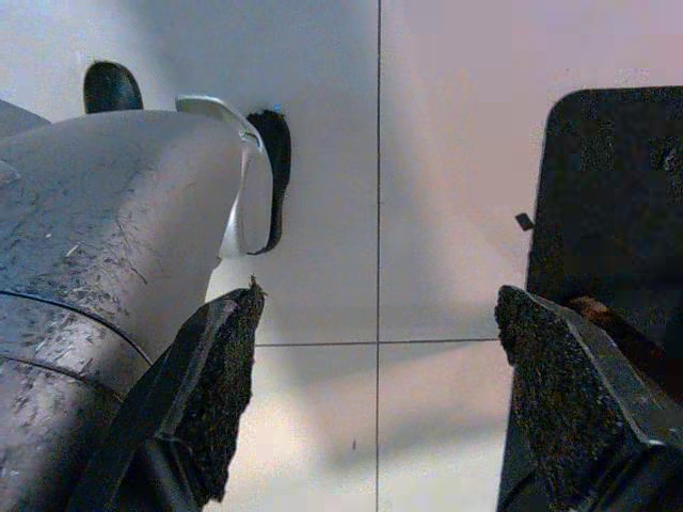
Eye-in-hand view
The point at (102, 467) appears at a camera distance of 62mm.
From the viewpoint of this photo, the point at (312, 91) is 558mm away.
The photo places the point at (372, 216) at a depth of 623mm.
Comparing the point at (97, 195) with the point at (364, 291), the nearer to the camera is the point at (97, 195).
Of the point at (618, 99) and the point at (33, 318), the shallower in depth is the point at (33, 318).
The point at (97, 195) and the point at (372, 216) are 523mm apart.
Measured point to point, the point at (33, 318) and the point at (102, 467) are 35mm apart.
